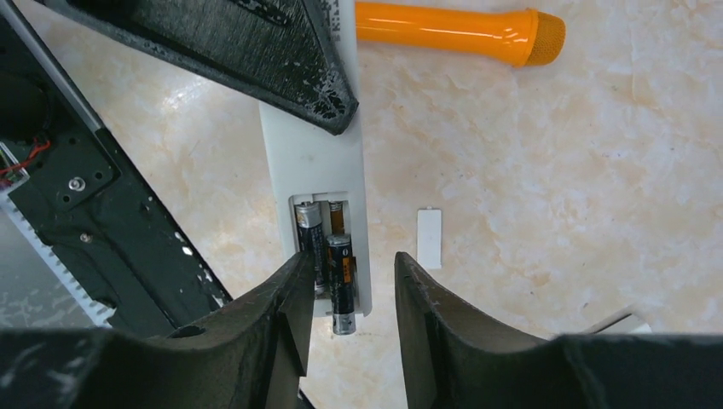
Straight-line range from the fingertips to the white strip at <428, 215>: 23 centimeters.
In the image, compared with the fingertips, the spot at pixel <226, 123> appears higher.
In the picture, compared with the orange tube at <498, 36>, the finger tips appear lower.
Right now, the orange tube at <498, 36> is 27 centimeters from the gripper tips.
